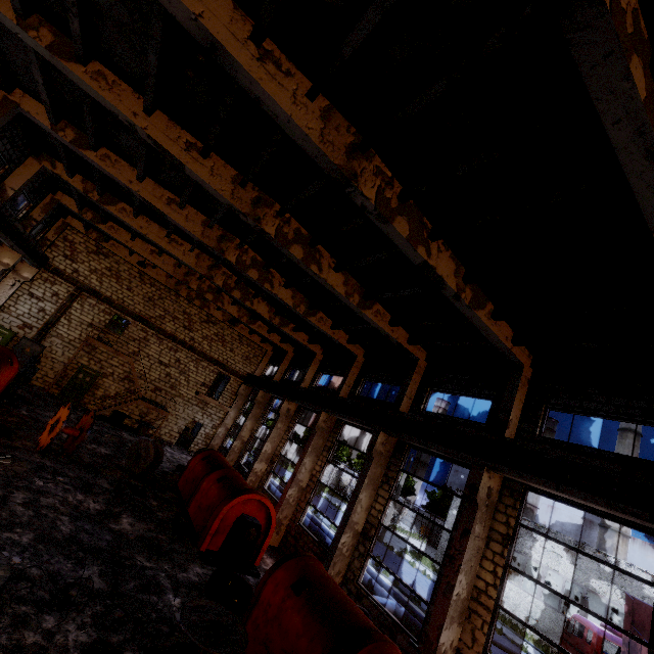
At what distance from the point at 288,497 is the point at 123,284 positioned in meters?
19.4

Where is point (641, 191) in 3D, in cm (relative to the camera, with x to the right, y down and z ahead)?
(464, -200, 483)

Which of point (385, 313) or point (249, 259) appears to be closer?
point (385, 313)

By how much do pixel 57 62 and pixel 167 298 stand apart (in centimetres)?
1895

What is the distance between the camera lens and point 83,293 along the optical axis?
22.9 meters

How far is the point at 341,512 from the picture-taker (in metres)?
37.7

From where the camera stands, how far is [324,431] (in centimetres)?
1706

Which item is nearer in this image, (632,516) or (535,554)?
(632,516)

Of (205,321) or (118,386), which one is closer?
(118,386)

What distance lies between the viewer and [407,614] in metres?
12.8

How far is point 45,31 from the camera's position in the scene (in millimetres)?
8047

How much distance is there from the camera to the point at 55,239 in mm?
22141

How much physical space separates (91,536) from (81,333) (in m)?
18.1

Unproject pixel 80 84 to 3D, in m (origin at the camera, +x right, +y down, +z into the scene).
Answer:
(-6.51, -6.40, 8.62)

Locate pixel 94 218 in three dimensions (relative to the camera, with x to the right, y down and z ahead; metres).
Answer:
(-13.92, -6.52, 19.58)

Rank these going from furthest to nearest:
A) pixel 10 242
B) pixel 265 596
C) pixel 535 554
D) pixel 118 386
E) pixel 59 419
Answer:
pixel 535 554 → pixel 118 386 → pixel 10 242 → pixel 59 419 → pixel 265 596

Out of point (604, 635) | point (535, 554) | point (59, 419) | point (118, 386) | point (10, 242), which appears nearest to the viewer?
point (59, 419)

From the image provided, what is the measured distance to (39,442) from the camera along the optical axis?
500 inches

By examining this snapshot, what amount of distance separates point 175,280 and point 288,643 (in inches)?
955

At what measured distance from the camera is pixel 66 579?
7.20m

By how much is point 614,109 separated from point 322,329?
14.0m

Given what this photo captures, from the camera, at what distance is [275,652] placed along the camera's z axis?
6965mm

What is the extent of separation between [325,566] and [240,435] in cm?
1340
